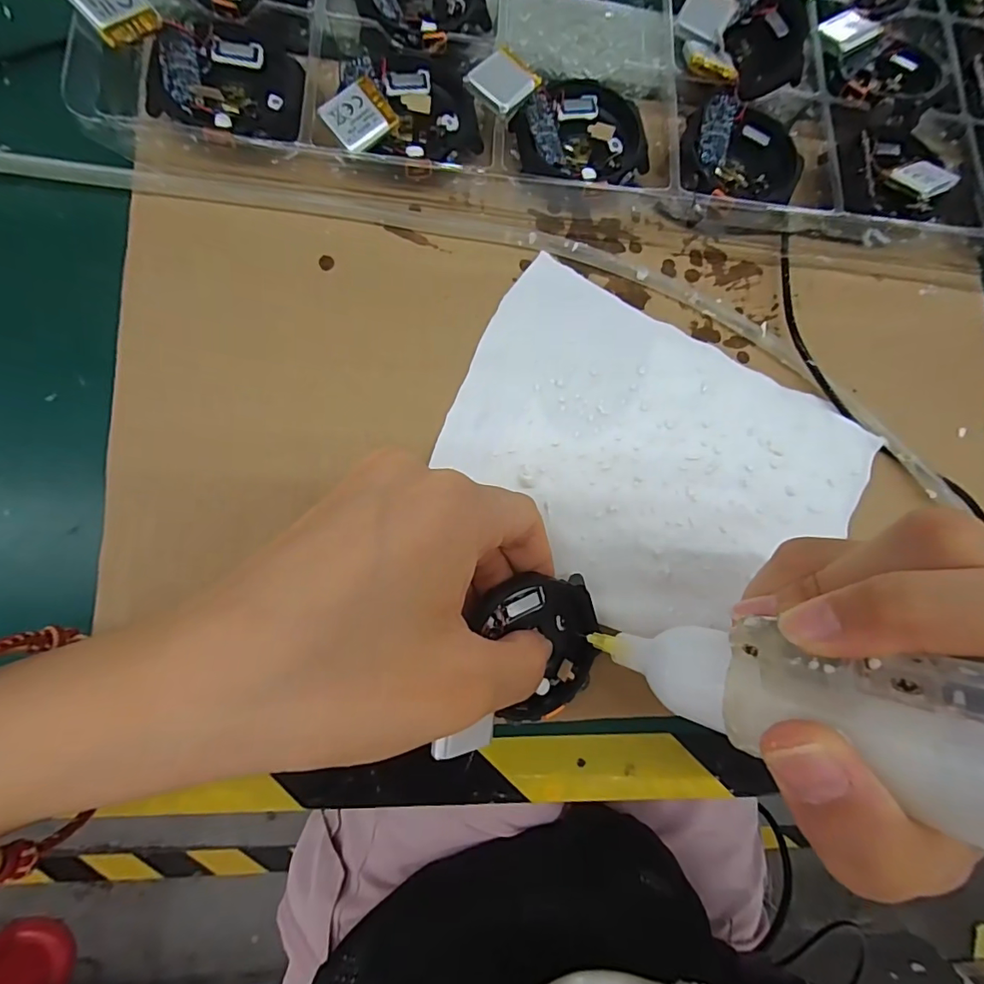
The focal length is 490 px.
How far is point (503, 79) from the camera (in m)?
0.18
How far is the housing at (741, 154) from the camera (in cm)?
21.1
